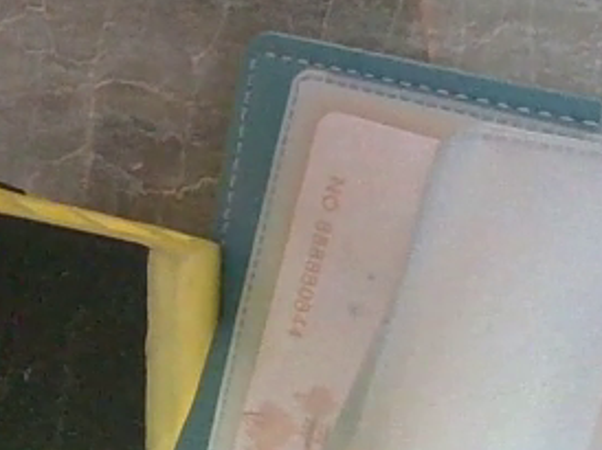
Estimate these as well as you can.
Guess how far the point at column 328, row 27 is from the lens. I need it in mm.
~143 mm.
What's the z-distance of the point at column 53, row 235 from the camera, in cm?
~9.7 cm.
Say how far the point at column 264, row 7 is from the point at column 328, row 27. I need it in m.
~0.013 m.
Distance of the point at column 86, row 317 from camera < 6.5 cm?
Nope.
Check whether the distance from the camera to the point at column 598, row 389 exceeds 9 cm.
Yep.
